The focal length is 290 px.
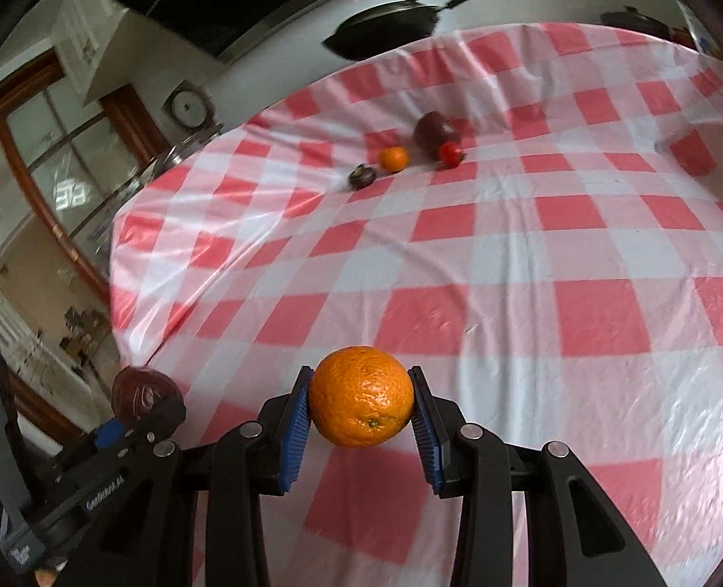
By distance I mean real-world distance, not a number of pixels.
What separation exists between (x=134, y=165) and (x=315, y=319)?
1.80m

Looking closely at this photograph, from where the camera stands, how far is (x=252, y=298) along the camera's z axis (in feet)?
0.96

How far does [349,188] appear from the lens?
16.12 inches

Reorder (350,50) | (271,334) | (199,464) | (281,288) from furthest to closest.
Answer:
(350,50), (281,288), (271,334), (199,464)

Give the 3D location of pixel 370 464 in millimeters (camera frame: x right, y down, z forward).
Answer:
(4, 83, 126)

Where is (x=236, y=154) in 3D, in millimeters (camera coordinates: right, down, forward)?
(-202, -227, 409)

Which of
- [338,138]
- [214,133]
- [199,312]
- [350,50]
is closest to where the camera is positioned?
[199,312]

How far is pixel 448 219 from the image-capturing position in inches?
9.75

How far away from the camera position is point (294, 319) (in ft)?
0.77

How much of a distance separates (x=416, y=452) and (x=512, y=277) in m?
0.12

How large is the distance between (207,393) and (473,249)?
0.24 metres

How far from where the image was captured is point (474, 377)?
0.14 metres

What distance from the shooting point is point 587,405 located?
0.10 m

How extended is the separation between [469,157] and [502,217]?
6.38 inches

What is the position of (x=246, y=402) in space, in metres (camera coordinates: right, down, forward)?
(-0.083, 0.078, 0.189)

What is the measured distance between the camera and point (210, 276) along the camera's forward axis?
35.7 cm

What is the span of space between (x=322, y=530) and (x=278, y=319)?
17.4 centimetres

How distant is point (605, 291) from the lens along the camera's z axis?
131mm

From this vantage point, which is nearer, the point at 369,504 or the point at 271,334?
the point at 369,504

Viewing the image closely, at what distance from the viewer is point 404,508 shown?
103mm

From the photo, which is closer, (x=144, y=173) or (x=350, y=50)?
(x=350, y=50)

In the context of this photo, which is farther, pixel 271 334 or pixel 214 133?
pixel 214 133

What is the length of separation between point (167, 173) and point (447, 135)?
15.82 inches
